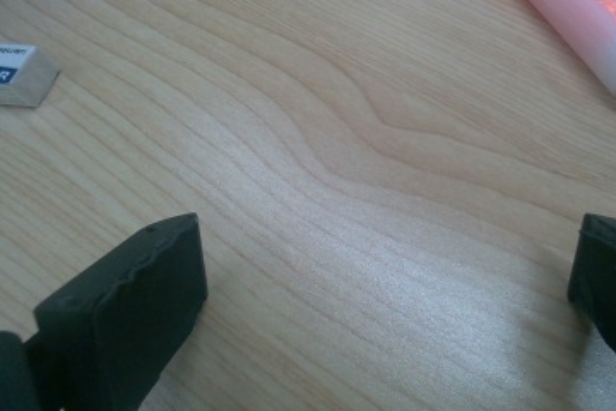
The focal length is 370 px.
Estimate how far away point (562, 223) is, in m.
0.105
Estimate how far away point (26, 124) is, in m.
0.121
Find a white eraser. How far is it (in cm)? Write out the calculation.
Pixel: (24, 71)
Edges: (25, 45), (25, 105)
Span in the image = 105 − 45 = 60 px
Real span ≈ 1.9 cm
Depth = focal length × real span / span in the image = 370 × 1.9 / 60 = 11.7 cm
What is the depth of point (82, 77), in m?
0.130
